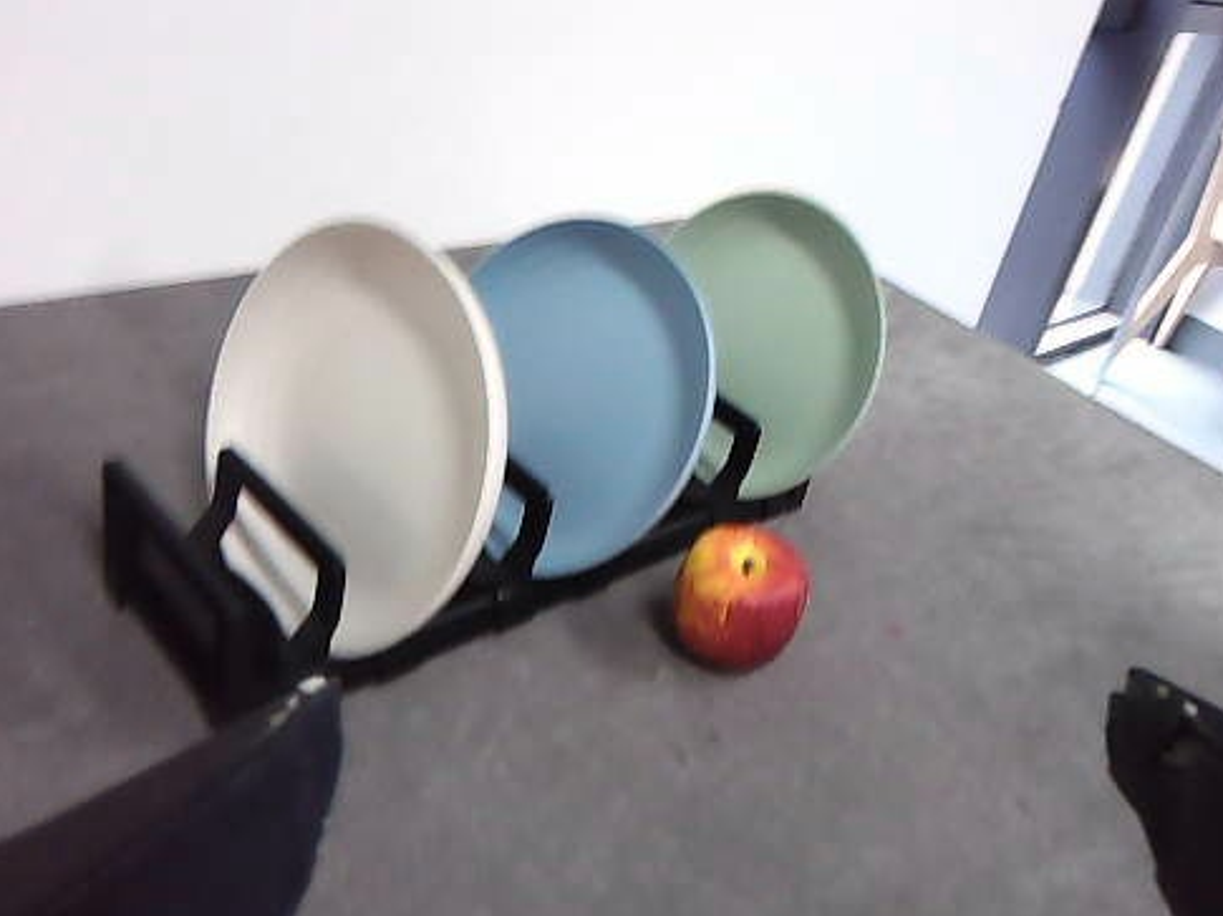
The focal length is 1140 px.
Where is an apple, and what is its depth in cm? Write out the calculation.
Pixel: (745, 579)
Edge pixels: (706, 662), (771, 533)
Span in pixels = √((771 - 706)² + (662 - 533)²) = 144 px
Physical span ≈ 7.7 cm
Distance = focal length · physical span / span in pixels = 1140 · 7.7 / 144 = 61.0 cm
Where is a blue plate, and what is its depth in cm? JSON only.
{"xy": [598, 321], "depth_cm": 64.8}
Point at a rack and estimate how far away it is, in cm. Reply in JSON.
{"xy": [205, 616], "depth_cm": 51.4}
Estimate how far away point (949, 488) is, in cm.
84.9
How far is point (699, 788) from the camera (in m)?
0.548
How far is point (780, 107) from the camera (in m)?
1.204
